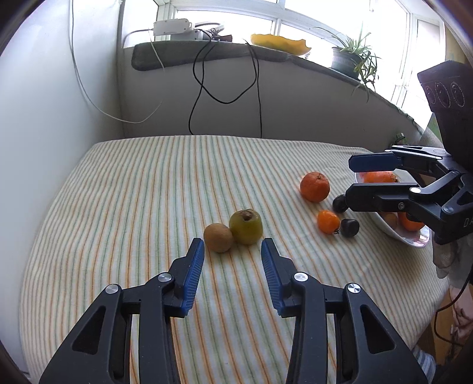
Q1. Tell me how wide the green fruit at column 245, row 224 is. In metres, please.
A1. 0.029 m.

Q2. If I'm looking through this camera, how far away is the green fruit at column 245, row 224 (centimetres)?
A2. 15.7 cm.

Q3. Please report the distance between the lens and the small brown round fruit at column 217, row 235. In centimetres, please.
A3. 15.3 cm.

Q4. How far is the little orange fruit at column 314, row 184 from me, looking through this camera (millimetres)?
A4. 208 mm.

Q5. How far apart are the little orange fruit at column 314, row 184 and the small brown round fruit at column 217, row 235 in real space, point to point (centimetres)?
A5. 13.5 cm.

